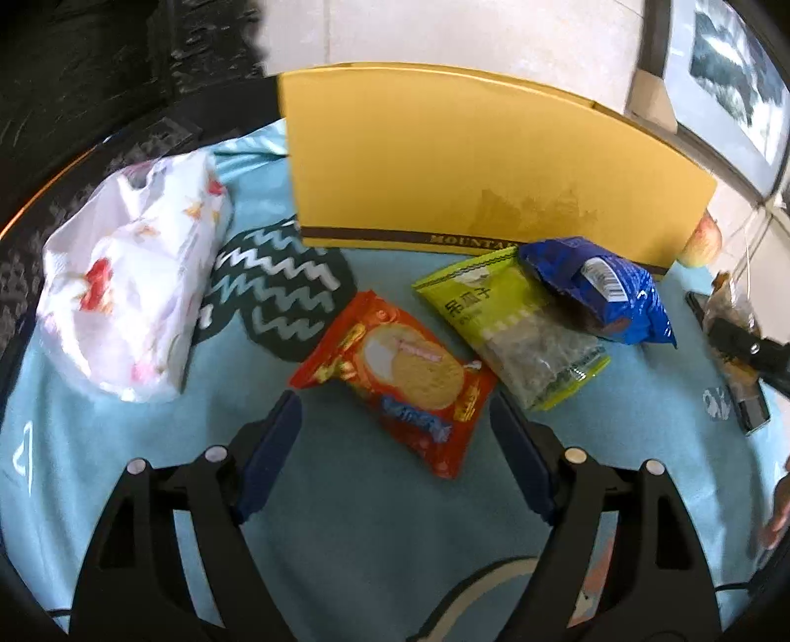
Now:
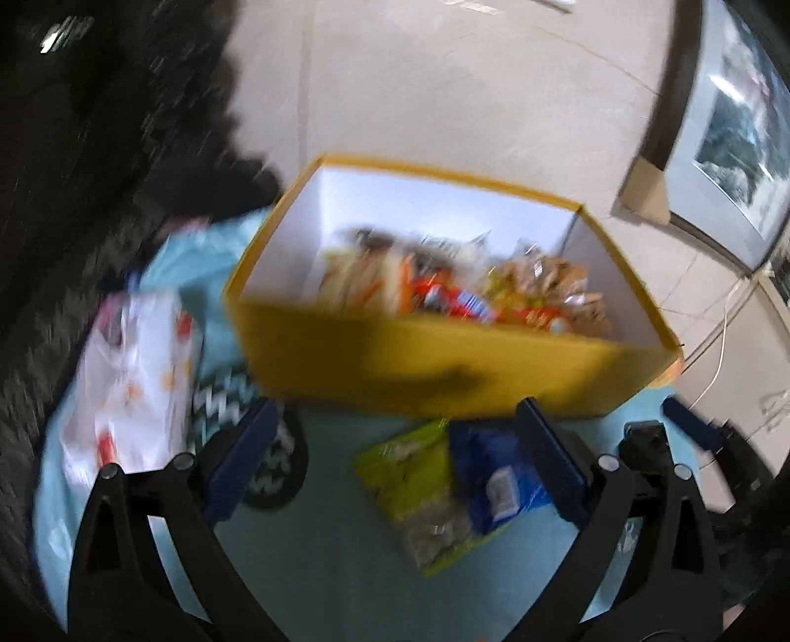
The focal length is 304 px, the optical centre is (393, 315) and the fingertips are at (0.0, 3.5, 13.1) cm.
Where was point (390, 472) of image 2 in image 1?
[464, 288]
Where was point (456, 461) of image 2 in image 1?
[537, 268]
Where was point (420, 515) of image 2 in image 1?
[513, 333]
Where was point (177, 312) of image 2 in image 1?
[209, 169]
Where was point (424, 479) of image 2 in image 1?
[506, 293]
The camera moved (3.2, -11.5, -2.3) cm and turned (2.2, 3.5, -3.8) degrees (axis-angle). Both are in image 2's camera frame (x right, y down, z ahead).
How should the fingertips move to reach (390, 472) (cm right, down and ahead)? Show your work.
Same point in image 1: (464, 288)
Lens distortion: too large to triangulate
Depth ≈ 19.2 cm
Right of the camera ≈ -0.2 cm
Down from the camera ≈ 11.0 cm
From the fingertips = (right, down, depth) - fingertips = (-0.2, 11.0, 19.2) - (0.0, 3.5, 13.1) = (-0.2, 7.5, 6.1) cm
Between the fingers? no
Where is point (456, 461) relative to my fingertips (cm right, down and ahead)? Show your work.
Same point in image 1: (537, 268)
Lens distortion: too large to triangulate
Depth ≈ 18.9 cm
Right of the camera ≈ 4.3 cm
Down from the camera ≈ 10.1 cm
From the fingertips = (right, down, depth) - fingertips = (4.3, 10.1, 18.9) - (0.0, 3.5, 13.1) = (4.3, 6.6, 5.8) cm
Between the fingers? no
